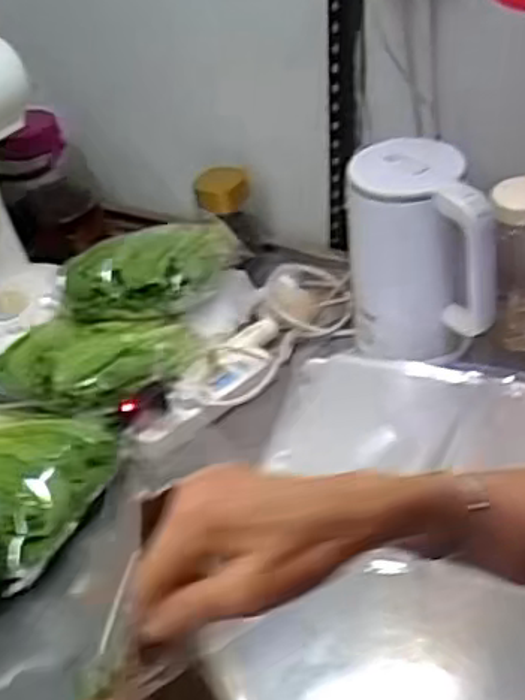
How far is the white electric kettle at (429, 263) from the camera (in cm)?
95.0
